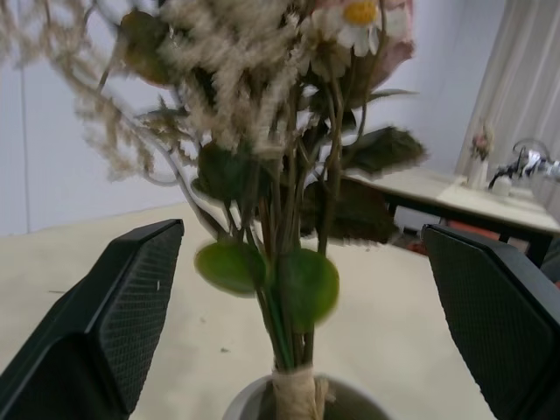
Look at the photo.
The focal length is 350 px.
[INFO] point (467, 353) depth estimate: 7.8 centimetres
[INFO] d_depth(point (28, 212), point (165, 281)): 42.2 centimetres
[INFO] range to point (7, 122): 44.7 centimetres
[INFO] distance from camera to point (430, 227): 10.2 centimetres
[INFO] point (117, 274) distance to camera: 6.6 centimetres
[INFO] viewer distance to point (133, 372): 6.8 centimetres
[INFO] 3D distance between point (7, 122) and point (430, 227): 54.4 centimetres
